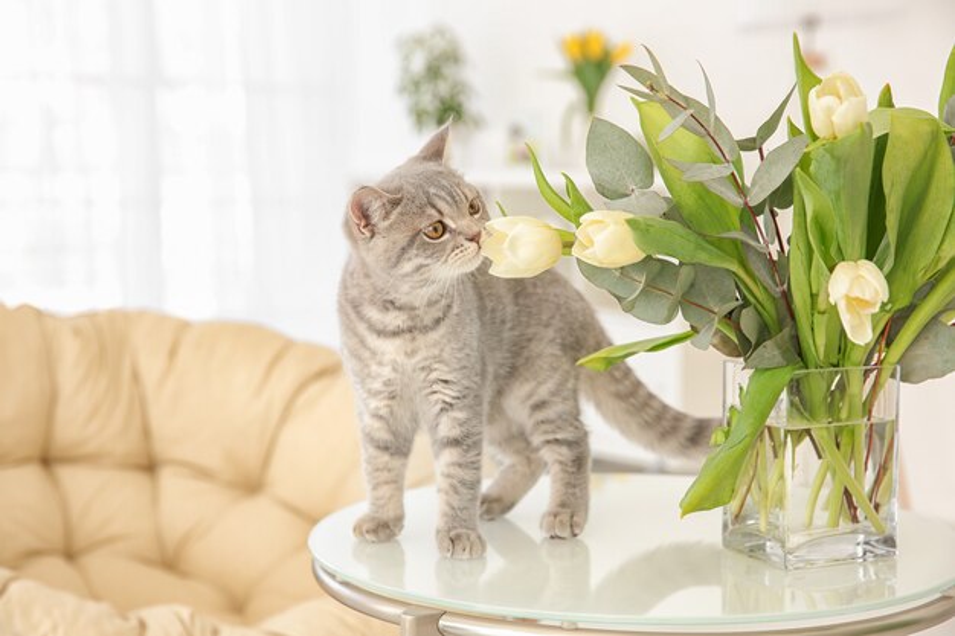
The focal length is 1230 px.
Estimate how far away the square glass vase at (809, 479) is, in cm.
119.1
